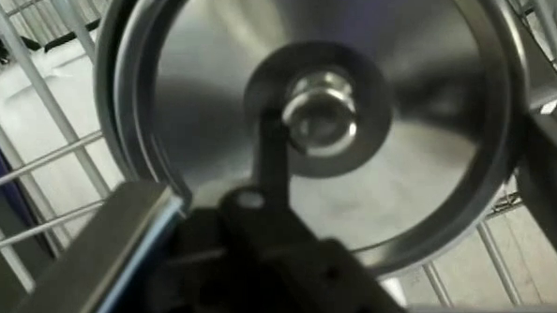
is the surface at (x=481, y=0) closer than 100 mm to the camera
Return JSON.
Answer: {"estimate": false}
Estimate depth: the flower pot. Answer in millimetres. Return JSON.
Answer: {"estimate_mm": null}
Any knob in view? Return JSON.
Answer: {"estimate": true}
